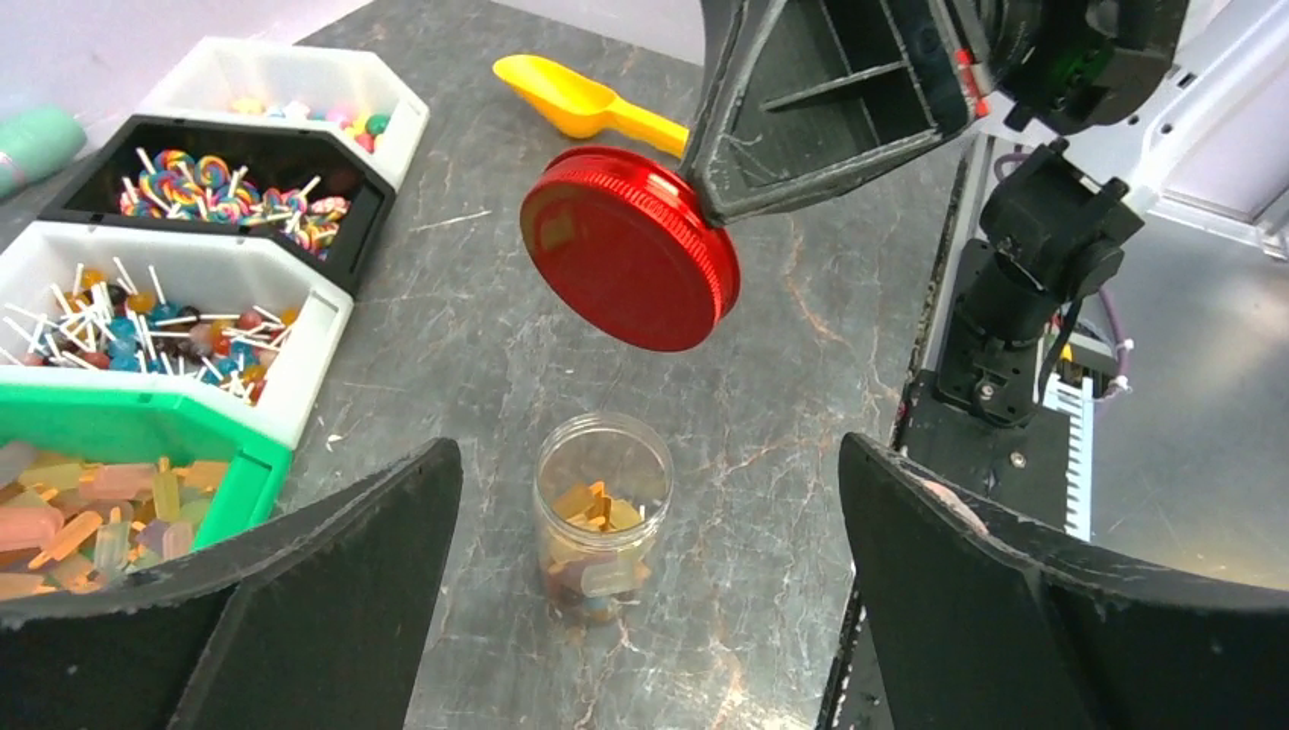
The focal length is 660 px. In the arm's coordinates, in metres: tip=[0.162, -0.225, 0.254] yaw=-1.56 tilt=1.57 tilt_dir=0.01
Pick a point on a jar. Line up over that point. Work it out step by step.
Jar: pixel (602, 485)
Spot straight below the gripper: (621, 704)
Error right in the picture ~ -0.014 m
Error up in the picture ~ 0.094 m
Picture right, in the arm's axes = (cos(yaw), sin(yaw)) = (cos(-1.56), sin(-1.56)) = (0.011, -1.000)
Picture up, in the arm's axes = (-sin(yaw), cos(yaw)) = (1.000, 0.011)
Move = error right * picture right + error up * picture up = -0.014 * (0.011, -1.000) + 0.094 * (1.000, 0.011) = (0.094, 0.015) m
New position = tip + move = (0.162, -0.225) + (0.094, 0.015) = (0.256, -0.210) m
Length of the move = sqrt(0.094**2 + 0.015**2) = 0.095 m
Already lined up (within 0.02 m)? 0.095 >= 0.02, so no
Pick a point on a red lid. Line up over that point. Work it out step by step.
Red lid: pixel (637, 265)
Spot straight below the gripper: (621, 704)
Error right in the picture ~ -0.003 m
Error up in the picture ~ 0.049 m
Picture right, in the arm's axes = (cos(yaw), sin(yaw)) = (cos(-1.56), sin(-1.56)) = (0.011, -1.000)
Picture up, in the arm's axes = (-sin(yaw), cos(yaw)) = (1.000, 0.011)
Move = error right * picture right + error up * picture up = -0.003 * (0.011, -1.000) + 0.049 * (1.000, 0.011) = (0.049, 0.004) m
New position = tip + move = (0.162, -0.225) + (0.049, 0.004) = (0.211, -0.221) m
Length of the move = sqrt(0.049**2 + 0.004**2) = 0.049 m
Already lined up (within 0.02 m)? 0.049 >= 0.02, so no
